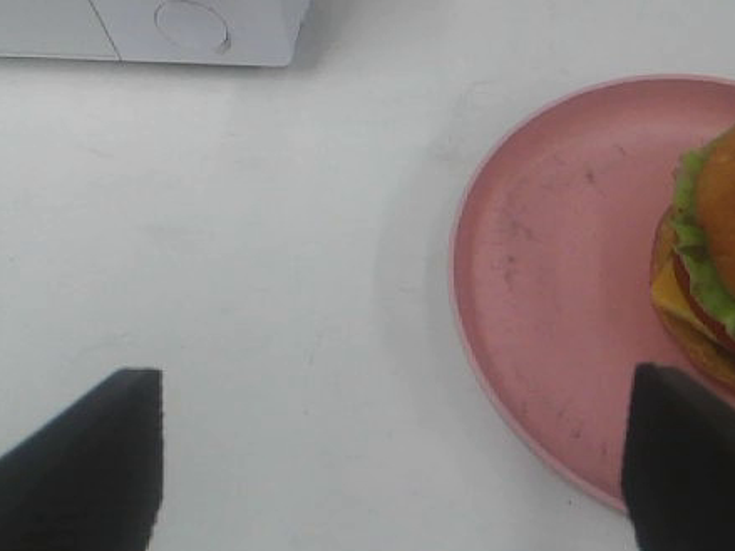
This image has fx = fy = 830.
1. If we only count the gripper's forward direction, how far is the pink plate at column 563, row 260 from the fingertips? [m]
0.249
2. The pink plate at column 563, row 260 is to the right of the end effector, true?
Yes
